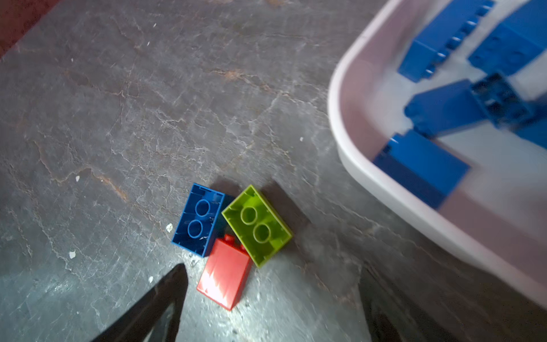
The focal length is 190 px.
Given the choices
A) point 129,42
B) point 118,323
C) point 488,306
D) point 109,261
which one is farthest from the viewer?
point 129,42

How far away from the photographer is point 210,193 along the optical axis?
0.165 meters

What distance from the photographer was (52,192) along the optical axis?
22.9 cm

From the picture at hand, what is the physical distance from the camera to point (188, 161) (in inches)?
7.79

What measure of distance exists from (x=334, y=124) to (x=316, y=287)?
0.114 meters

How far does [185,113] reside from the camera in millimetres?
214

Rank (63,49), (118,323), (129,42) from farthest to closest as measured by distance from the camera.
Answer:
1. (63,49)
2. (129,42)
3. (118,323)

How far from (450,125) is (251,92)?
0.547 ft

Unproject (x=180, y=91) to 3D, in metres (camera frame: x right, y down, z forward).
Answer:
(-0.104, -0.081, 0.225)

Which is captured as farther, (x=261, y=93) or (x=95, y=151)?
(x=95, y=151)

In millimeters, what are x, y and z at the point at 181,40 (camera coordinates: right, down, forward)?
(-113, -151, 246)

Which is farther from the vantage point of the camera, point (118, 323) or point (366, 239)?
point (366, 239)

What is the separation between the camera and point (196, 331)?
155mm

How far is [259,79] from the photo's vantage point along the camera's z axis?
0.204m

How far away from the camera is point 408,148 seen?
121mm

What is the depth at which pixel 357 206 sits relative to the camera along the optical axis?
15.2cm

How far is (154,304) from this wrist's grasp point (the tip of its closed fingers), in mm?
48

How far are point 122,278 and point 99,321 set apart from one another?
0.038 meters

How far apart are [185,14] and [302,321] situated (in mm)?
349

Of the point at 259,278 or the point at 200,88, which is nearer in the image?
the point at 259,278

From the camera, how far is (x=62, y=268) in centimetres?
19.9

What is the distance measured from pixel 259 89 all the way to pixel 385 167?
0.451ft

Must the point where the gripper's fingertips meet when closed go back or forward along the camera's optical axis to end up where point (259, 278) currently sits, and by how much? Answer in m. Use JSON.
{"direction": "forward", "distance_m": 0.060}

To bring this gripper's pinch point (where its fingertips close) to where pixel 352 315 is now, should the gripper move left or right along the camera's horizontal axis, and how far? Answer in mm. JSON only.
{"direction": "right", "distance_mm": 59}

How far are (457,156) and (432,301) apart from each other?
9.7 cm

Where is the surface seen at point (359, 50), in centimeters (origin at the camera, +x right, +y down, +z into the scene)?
(5.2, -6.2, 11.1)

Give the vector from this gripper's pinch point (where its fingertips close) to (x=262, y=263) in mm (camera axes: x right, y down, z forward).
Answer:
(-4, 13, 40)
